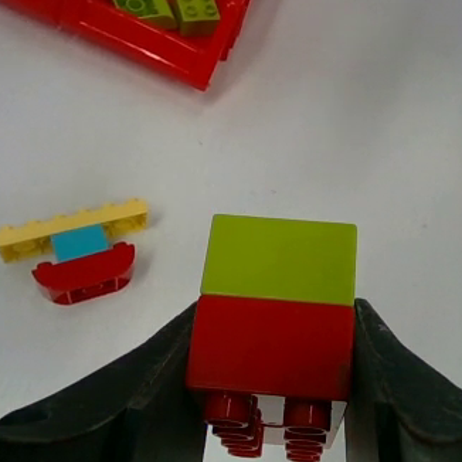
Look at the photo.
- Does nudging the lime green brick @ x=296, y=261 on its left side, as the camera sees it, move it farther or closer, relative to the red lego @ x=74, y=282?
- Farther.
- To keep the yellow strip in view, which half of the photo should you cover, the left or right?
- Right.
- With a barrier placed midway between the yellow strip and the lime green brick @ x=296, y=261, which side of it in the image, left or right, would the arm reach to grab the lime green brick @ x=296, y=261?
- Right.
